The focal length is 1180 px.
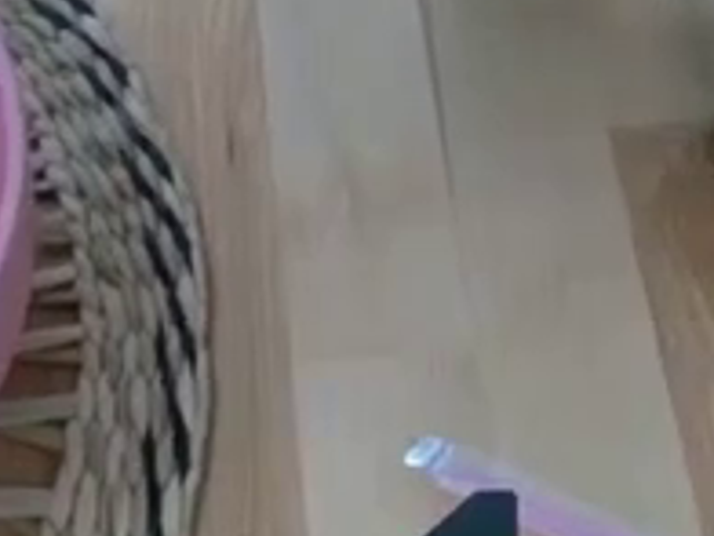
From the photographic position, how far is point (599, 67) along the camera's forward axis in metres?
0.315

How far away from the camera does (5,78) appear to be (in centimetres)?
23.2

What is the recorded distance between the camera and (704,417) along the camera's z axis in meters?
0.265

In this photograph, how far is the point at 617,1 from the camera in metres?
0.326

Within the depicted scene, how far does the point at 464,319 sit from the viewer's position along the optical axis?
281mm

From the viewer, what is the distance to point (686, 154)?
300 mm

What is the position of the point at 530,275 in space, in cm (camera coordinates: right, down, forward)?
(4.3, 0.2, 28.5)

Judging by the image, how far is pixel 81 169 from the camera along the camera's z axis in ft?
0.995

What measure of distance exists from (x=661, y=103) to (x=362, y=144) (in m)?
0.080

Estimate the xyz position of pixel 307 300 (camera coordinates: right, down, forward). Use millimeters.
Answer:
(-11, 8, 286)

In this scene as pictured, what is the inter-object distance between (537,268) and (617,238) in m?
0.022

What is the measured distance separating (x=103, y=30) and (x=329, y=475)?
5.38 inches

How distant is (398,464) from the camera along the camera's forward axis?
0.866ft

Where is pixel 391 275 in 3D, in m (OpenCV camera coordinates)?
(0.009, 0.002, 0.288)

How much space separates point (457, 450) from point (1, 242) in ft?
0.350

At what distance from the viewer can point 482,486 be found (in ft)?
0.854

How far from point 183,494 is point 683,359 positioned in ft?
0.388
